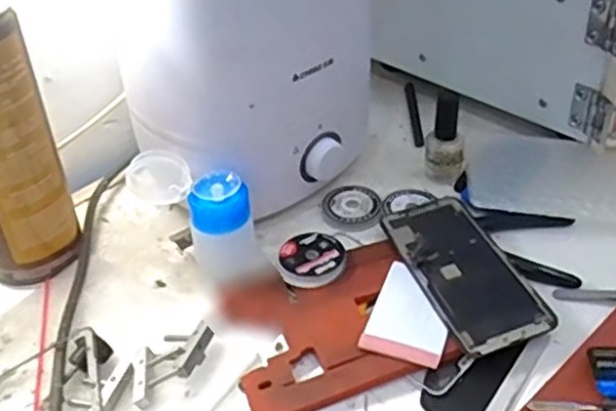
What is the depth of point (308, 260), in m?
0.487
